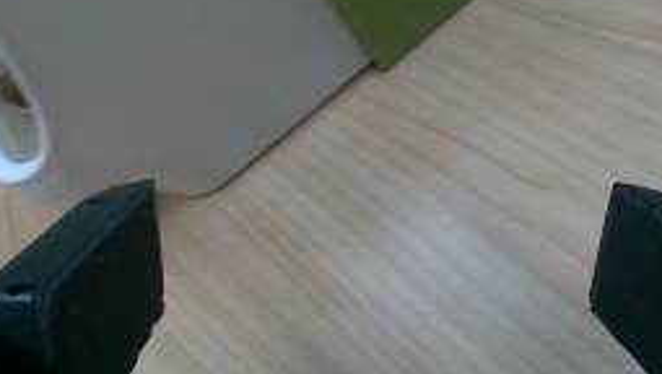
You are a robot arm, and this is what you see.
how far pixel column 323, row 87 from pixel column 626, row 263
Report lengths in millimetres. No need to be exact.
Approx. 142 mm.
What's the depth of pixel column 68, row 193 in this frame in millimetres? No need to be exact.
Approx. 153 mm.
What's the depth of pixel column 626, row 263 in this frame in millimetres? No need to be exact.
Approx. 87 mm.
